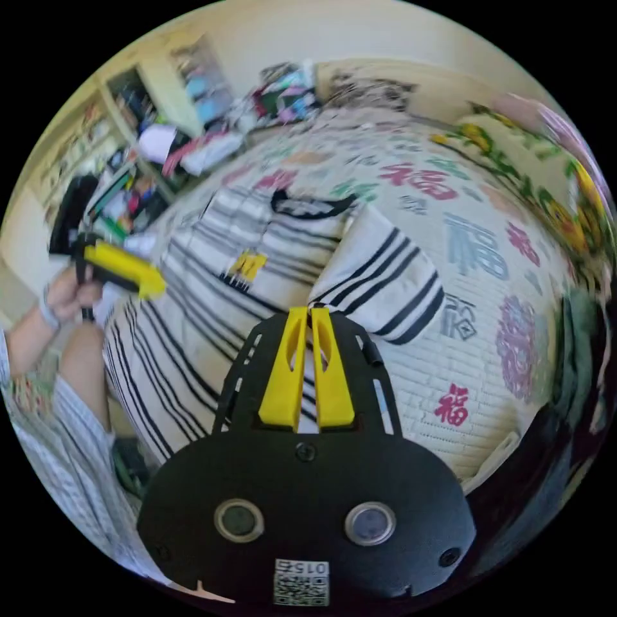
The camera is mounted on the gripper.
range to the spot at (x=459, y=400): 17 centimeters.
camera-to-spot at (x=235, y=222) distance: 39 centimeters.
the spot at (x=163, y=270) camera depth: 38 centimeters.
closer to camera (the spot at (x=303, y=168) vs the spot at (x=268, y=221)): The spot at (x=268, y=221).
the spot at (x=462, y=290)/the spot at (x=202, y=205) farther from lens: The spot at (x=202, y=205).
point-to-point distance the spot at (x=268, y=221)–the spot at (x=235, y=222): 10 centimeters.
